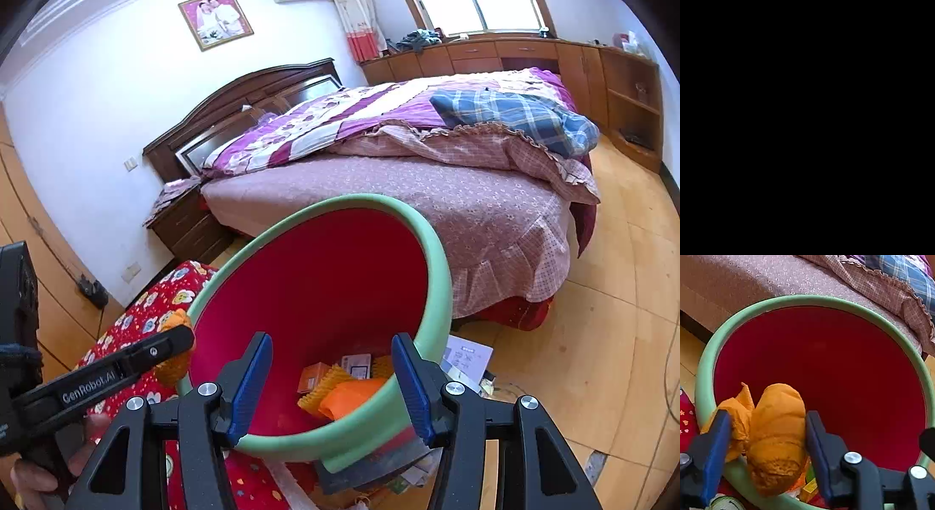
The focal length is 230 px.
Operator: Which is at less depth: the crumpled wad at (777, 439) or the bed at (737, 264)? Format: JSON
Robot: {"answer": "crumpled wad"}
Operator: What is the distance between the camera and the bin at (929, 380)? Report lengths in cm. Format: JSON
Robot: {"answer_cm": 23.3}
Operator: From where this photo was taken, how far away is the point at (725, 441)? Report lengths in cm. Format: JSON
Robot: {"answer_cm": 9.7}
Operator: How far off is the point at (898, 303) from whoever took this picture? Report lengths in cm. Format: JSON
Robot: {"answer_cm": 52.8}
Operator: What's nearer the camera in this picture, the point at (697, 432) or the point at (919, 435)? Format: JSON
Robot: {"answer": "point at (697, 432)"}
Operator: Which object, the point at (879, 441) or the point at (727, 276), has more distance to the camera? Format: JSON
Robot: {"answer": "point at (727, 276)"}
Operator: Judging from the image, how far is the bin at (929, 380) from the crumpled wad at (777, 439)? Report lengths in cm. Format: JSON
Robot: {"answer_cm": 20.2}
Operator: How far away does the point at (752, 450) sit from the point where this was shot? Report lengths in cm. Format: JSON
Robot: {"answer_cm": 10.8}
